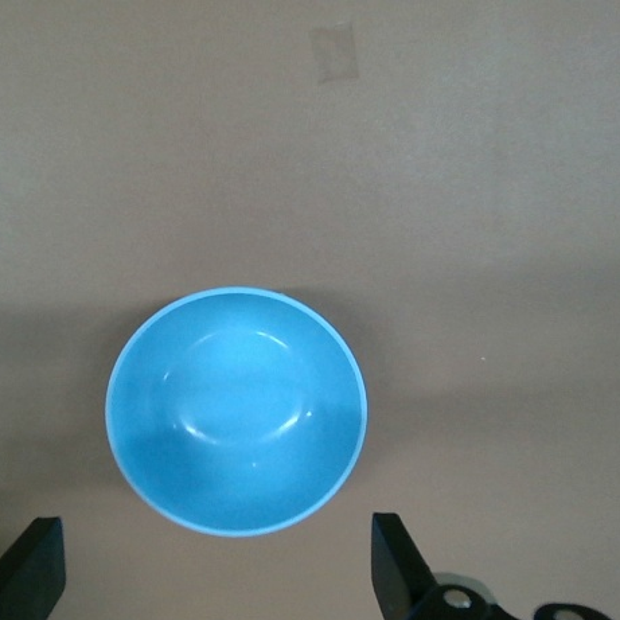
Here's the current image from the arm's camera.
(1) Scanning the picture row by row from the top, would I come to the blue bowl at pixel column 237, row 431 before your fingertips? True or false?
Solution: true
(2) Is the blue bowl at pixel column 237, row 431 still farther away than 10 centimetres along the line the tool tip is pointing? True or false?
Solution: true
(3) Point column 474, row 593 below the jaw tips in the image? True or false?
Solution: true
